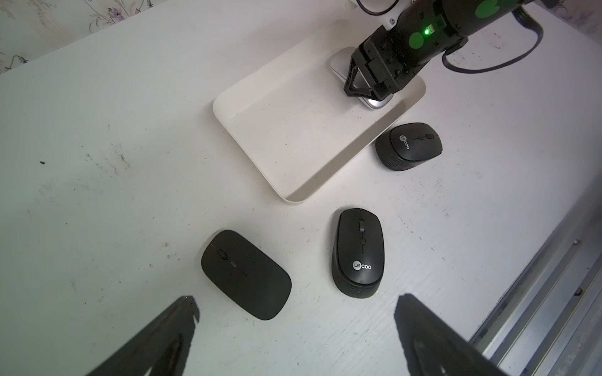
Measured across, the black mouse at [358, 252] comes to 5.9cm.
